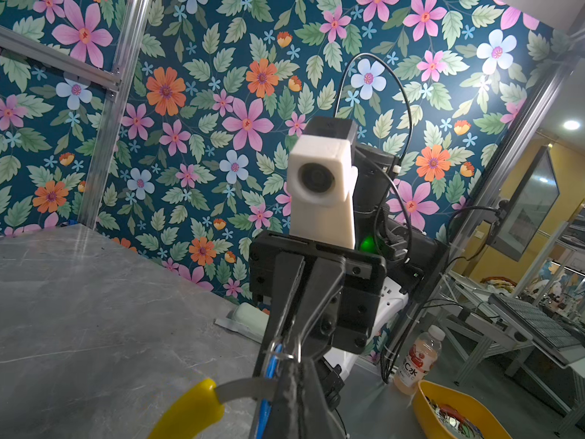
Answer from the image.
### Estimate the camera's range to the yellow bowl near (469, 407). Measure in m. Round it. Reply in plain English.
The estimated depth of the yellow bowl near (469, 407) from the camera is 0.72 m.

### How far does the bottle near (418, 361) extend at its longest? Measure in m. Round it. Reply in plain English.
From one end to the other, the bottle near (418, 361) is roughly 0.20 m.

